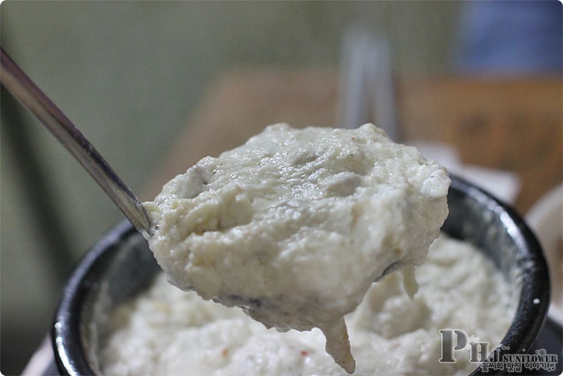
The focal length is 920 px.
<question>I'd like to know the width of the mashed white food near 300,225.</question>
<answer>roughly 3.5 inches</answer>
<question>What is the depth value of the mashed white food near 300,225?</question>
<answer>roughly 10.9 inches</answer>
